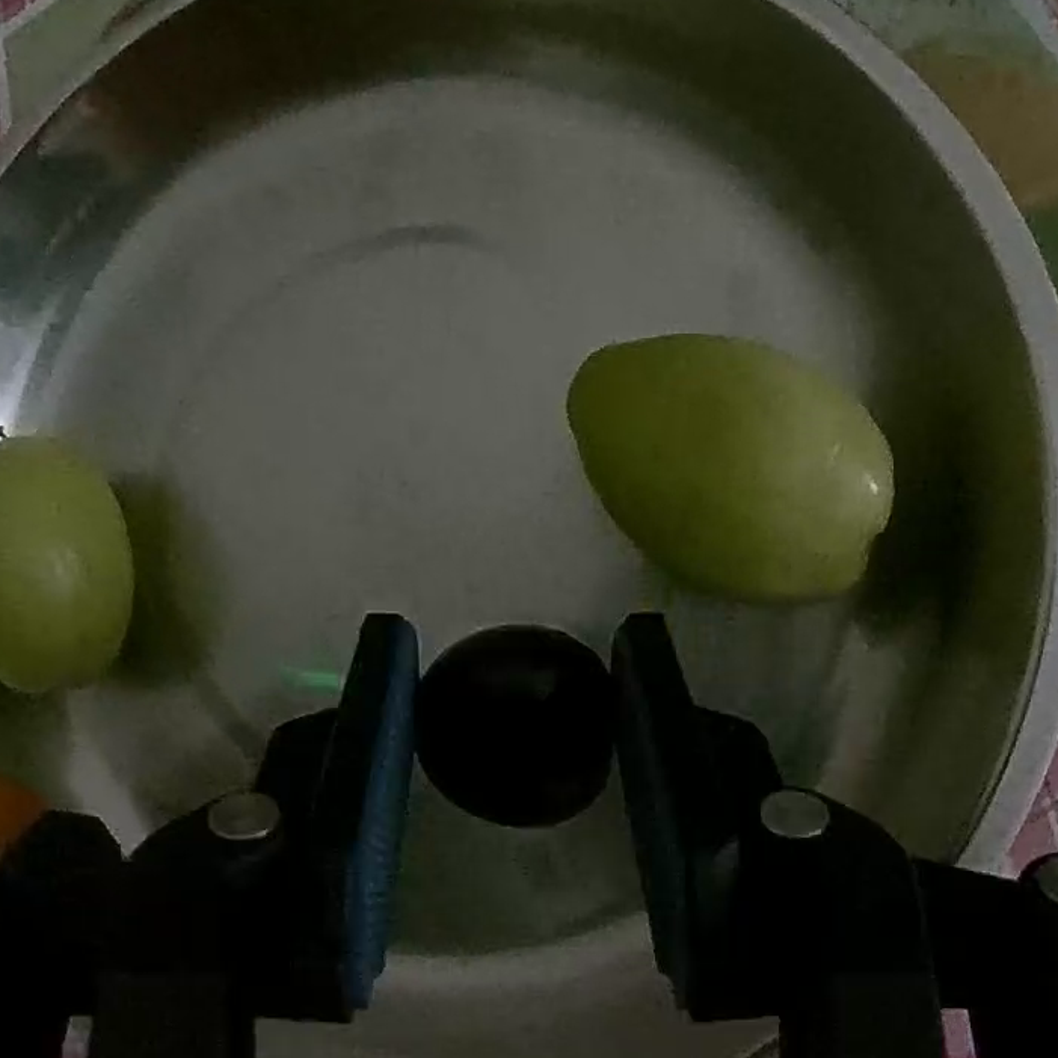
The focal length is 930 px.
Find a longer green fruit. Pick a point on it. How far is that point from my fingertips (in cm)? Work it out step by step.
Where the fingertips would meet: pixel (510, 660), depth: about 12.9 cm
Longer green fruit: pixel (729, 453), depth: about 12.9 cm
Forward = object depth - fingertip depth = 12.9 - 12.9 = 0.0 cm
Right of the fingertips: about 3.1 cm
Down from the fingertips: about -3.0 cm
Distance = sqrt(forward^2 + right^2 + down^2) = sqrt(0.0^2 + 3.1^2 + (-3.0)^2) = 4.3 cm
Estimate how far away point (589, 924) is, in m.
0.146
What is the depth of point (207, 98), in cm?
19.3
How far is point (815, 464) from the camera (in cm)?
12.5
